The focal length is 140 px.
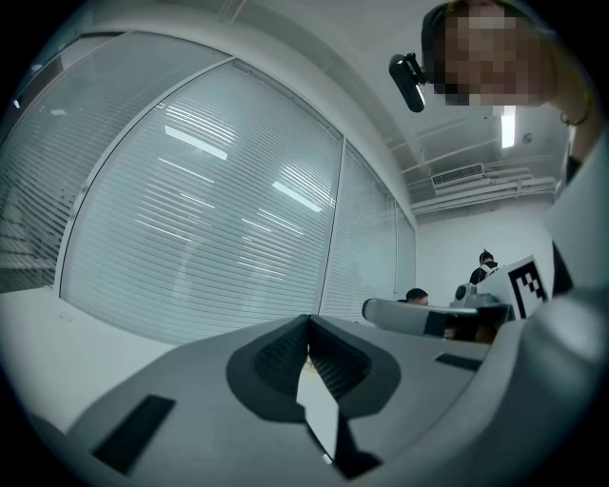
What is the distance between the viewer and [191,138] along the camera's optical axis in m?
0.396

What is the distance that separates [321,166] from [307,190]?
0.769 feet

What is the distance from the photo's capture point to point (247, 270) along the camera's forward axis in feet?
1.710

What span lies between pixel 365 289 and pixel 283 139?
43.55 inches

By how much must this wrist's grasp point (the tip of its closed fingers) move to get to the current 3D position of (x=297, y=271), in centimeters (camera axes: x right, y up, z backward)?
(-4.3, -7.3, -54.6)

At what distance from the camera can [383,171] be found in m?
1.489

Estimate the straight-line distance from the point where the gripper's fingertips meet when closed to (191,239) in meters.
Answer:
0.488

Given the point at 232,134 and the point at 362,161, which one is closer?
the point at 232,134

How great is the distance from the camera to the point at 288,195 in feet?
2.186

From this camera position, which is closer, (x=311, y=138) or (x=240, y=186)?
(x=240, y=186)

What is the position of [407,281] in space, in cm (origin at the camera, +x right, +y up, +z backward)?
(139.7, -50.1, -168.4)

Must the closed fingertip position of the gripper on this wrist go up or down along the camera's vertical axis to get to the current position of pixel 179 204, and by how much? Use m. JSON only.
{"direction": "up", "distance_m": 0.185}

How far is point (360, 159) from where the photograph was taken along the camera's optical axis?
1.196 meters

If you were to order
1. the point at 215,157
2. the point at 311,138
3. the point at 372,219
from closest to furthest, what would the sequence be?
the point at 215,157
the point at 311,138
the point at 372,219

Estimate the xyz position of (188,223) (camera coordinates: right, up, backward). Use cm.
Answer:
(-38.7, 7.1, -40.2)

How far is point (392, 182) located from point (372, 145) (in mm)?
564

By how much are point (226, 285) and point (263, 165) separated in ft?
1.753

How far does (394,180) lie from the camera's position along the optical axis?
1761mm

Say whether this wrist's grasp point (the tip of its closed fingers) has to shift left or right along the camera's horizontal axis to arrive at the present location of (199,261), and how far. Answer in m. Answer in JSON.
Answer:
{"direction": "left", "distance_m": 0.360}

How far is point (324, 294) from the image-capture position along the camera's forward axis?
2.327 ft

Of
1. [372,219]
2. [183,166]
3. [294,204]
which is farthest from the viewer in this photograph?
[372,219]

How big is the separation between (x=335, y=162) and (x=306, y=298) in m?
0.910

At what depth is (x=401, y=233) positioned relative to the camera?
5.469 feet

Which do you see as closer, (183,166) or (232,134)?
(183,166)

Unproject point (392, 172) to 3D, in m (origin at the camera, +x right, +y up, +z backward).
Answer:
(1.267, 1.041, -1.770)

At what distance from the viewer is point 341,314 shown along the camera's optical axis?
787mm

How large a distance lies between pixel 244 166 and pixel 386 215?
1.419 m
